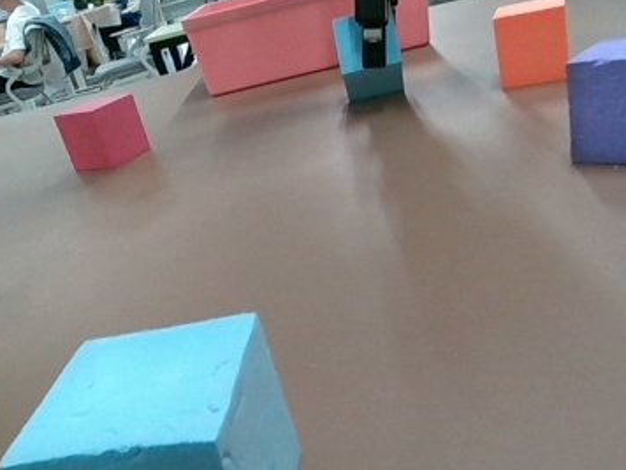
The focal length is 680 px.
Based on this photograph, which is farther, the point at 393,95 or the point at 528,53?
the point at 393,95

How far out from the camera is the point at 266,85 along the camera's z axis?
925 millimetres

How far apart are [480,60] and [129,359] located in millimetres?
652

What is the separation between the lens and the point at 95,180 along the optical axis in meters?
0.674

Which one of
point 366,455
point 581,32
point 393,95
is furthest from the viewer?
point 581,32

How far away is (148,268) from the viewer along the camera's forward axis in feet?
1.423

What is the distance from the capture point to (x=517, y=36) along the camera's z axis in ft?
1.998

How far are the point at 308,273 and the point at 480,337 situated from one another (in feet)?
0.393

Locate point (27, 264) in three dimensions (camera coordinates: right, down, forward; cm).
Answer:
(-20.8, 2.2, 49.5)

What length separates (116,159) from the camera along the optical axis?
708 mm

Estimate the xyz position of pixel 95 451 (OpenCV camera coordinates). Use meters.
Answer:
(-0.054, 0.054, 0.165)

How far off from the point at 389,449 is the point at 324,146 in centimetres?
39.3

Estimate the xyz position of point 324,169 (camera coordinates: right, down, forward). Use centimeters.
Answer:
(0.9, -5.0, 53.5)

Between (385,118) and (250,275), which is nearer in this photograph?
(250,275)

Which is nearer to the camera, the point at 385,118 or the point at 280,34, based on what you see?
the point at 385,118

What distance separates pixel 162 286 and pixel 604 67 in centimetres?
28.2

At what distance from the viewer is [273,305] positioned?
34.8 cm

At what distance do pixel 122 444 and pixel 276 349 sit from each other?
144 millimetres

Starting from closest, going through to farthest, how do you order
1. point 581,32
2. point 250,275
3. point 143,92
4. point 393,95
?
point 250,275 → point 393,95 → point 581,32 → point 143,92

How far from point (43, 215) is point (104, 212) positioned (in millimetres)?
75

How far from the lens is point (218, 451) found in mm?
160

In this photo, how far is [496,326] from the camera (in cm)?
28.2

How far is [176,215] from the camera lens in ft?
1.700
